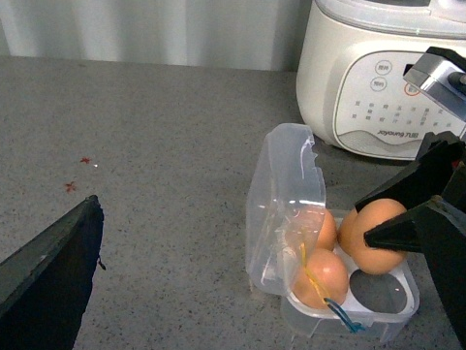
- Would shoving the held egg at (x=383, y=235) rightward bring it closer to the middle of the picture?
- no
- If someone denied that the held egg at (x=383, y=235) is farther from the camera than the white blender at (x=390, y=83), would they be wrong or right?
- right
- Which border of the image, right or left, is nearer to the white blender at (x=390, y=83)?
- right
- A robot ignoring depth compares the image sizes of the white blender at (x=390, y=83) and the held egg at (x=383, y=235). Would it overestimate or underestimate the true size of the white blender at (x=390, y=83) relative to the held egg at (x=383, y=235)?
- underestimate
